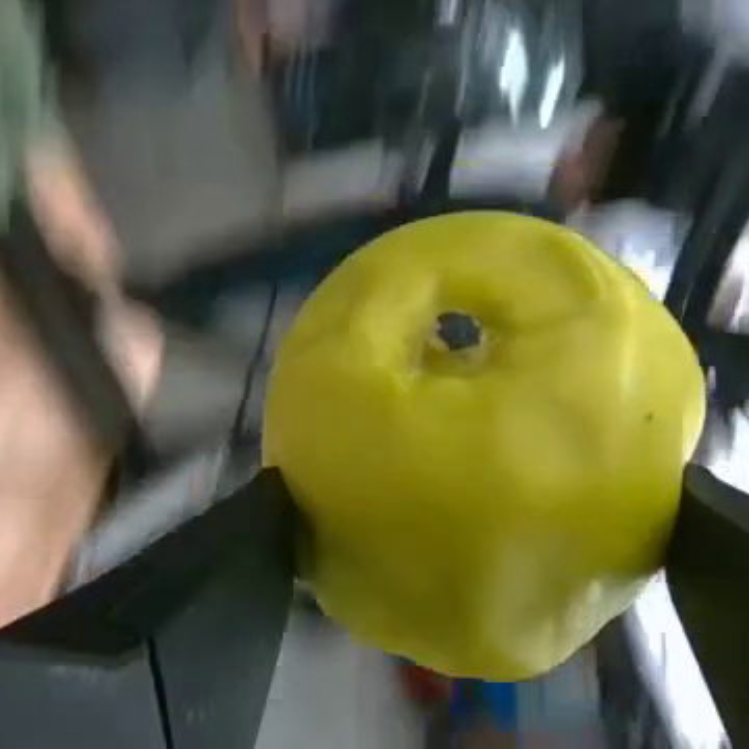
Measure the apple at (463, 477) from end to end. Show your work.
Real size ≈ 6.6 cm
Endpoints: (410, 658), (539, 219)
Size in pixels = √((539 − 410)² + (658 − 219)²) = 458 px
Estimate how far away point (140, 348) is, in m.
0.687
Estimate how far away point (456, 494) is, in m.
0.085
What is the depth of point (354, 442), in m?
0.090
